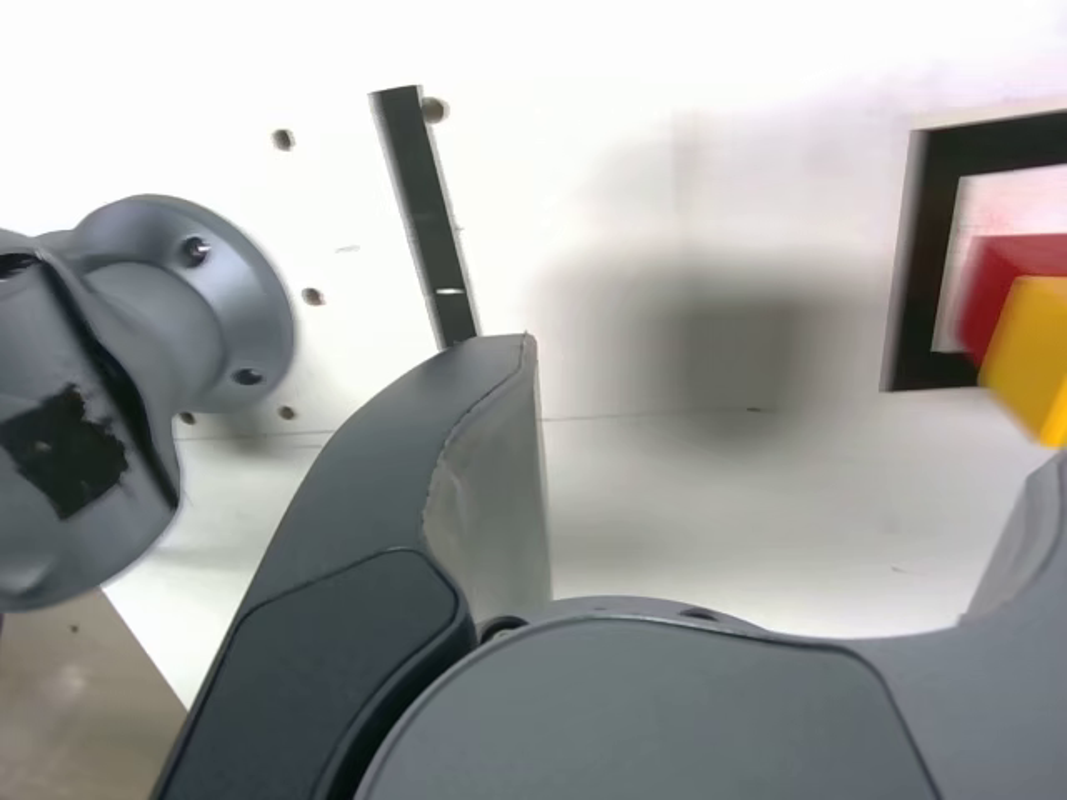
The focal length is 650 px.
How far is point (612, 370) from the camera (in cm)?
29.1
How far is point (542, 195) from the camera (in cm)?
25.4
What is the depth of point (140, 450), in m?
0.235
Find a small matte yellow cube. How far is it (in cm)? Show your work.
Position in the image: (1024, 365)
Edge pixels: (1023, 277), (1023, 425)
Span in pixels = 425 − 277 = 148 px
Real span ≈ 4.8 cm
Depth = focal length × real span ÷ span in pixels = 650 × 4.8 ÷ 148 = 21.1 cm
